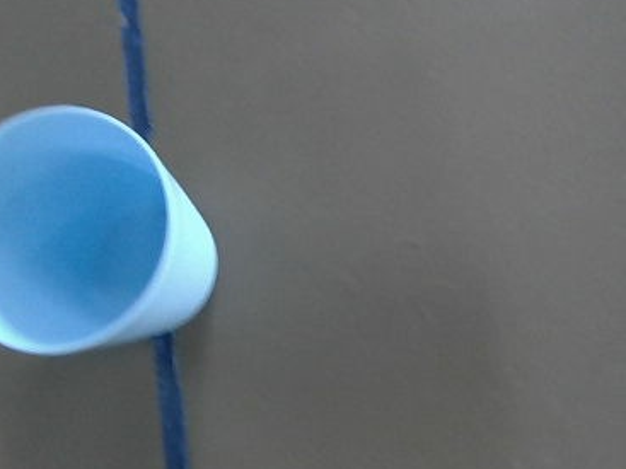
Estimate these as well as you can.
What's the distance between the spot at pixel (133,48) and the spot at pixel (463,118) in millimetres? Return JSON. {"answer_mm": 148}
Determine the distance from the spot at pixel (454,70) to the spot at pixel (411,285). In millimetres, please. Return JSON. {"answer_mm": 93}
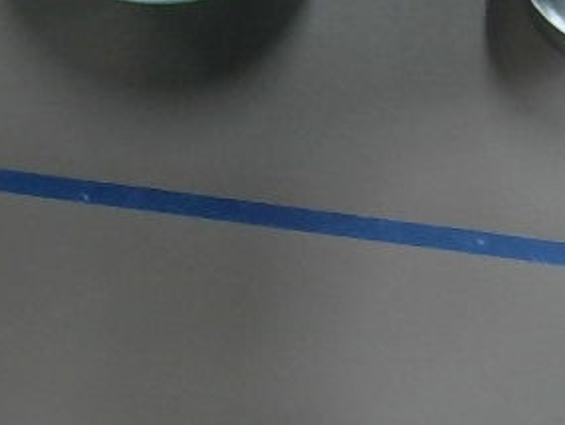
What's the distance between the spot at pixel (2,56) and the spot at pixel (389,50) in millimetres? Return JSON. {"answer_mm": 166}
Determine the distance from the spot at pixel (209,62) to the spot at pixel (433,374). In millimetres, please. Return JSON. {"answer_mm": 164}
